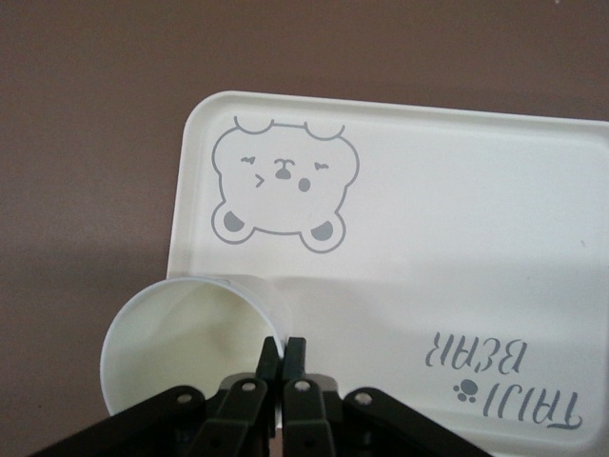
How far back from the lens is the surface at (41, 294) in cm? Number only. 26.8
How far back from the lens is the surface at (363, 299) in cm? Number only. 25.1
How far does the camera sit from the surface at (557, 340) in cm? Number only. 24.2
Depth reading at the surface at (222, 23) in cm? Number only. 26.9
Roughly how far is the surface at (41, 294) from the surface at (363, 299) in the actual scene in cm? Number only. 23.4
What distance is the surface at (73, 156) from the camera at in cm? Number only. 27.1
